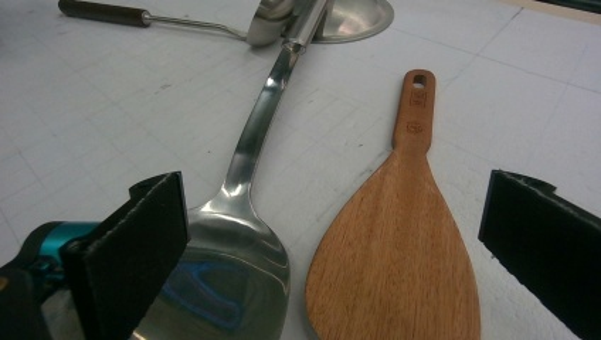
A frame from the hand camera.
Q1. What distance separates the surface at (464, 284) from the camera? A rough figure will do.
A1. 5 inches

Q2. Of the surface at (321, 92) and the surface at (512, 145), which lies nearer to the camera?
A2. the surface at (512, 145)

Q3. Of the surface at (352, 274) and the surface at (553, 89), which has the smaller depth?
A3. the surface at (352, 274)

